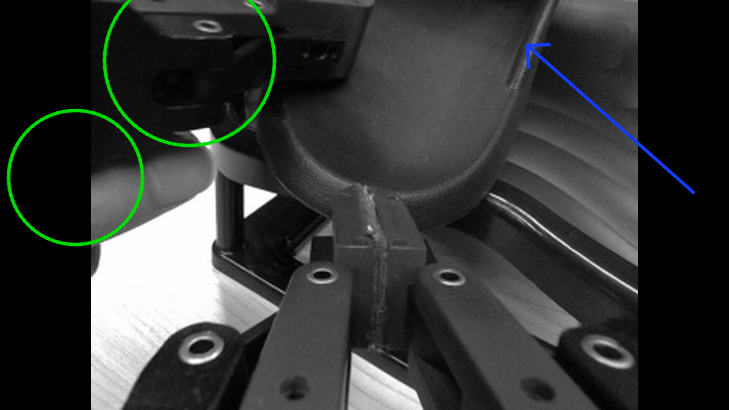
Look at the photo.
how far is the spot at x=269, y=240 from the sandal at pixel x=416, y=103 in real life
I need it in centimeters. They're about 14.3 centimetres apart.
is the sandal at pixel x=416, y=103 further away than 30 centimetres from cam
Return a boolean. False
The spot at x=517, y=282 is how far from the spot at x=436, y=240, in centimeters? Close to 6.4 centimetres.
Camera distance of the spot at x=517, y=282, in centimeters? I'd estimate 27.6 centimetres.
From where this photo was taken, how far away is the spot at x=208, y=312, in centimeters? That's 20.5 centimetres.
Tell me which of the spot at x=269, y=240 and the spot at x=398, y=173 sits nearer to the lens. The spot at x=398, y=173, I think.
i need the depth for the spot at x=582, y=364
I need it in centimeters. I'd say 6.7 centimetres.
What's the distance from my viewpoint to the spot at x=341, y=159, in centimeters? It's 13.2 centimetres away.
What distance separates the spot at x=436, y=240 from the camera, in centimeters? That's 29.7 centimetres.
